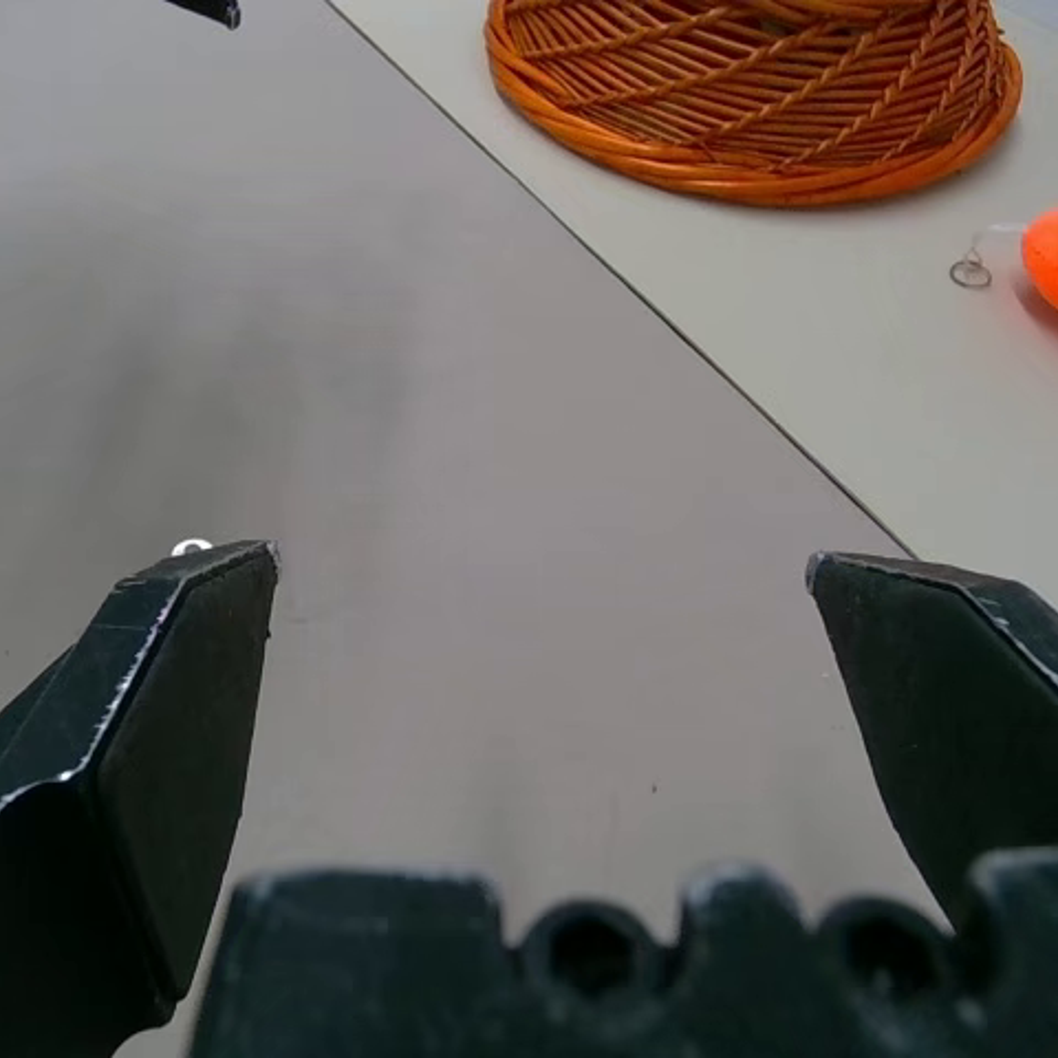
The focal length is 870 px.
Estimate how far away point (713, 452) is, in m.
0.305
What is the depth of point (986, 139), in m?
0.413
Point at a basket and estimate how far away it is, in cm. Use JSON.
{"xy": [741, 100], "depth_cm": 38.6}
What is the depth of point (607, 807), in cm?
21.8
